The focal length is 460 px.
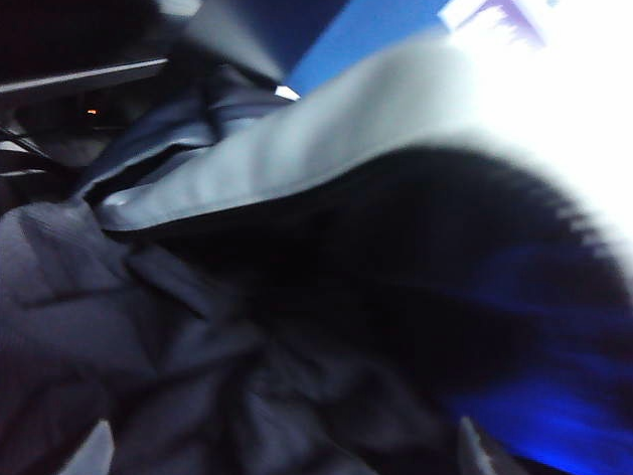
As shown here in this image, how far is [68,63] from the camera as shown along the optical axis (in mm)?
283

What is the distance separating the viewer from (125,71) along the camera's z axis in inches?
13.08

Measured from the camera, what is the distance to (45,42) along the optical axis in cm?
25.7

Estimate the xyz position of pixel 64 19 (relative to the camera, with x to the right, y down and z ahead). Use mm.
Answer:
(-140, -121, 259)

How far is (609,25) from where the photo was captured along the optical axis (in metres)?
0.59

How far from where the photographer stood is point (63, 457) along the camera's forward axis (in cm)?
8.0

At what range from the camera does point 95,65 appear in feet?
1.00

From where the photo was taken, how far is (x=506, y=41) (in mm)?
610

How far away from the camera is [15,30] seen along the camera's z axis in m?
0.23

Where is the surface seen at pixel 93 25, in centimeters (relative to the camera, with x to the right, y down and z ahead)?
(-13.5, -12.9, 28.2)

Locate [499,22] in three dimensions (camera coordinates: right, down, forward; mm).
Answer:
(241, -283, 601)

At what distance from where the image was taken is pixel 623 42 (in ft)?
1.95

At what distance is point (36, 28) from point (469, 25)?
1.748 feet
